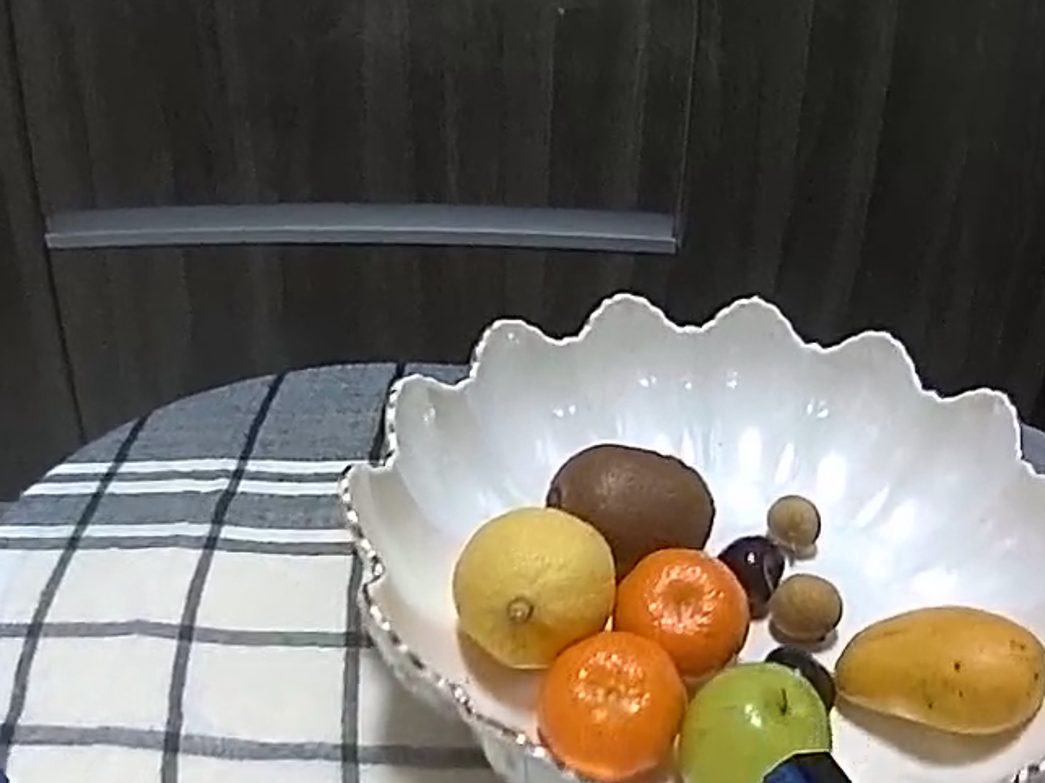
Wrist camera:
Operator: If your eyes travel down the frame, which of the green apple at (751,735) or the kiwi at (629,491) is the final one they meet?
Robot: the green apple
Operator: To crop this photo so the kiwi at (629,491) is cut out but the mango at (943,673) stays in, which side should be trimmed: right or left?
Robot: left
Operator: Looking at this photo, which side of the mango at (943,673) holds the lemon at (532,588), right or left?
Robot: left
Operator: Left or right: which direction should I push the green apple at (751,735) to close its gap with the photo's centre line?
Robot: left
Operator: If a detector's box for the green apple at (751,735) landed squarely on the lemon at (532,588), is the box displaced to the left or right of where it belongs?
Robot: left
